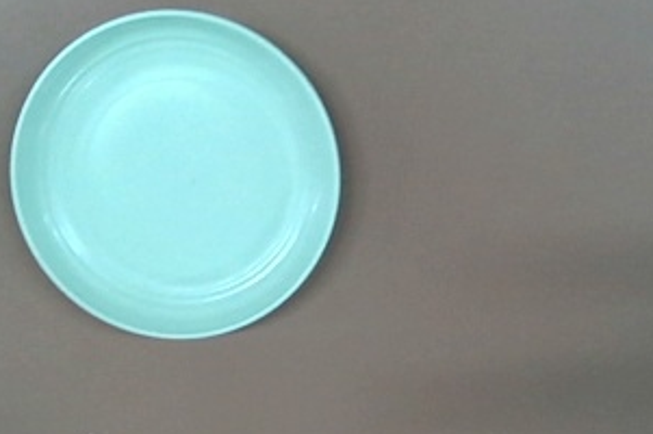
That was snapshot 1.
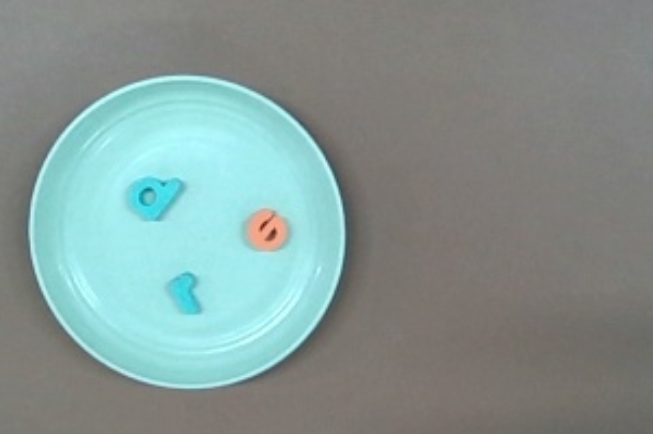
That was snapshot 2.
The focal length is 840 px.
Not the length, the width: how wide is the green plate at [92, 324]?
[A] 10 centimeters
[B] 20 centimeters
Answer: B
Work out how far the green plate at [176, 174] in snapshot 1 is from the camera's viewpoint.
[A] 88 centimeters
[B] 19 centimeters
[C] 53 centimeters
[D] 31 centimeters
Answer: C
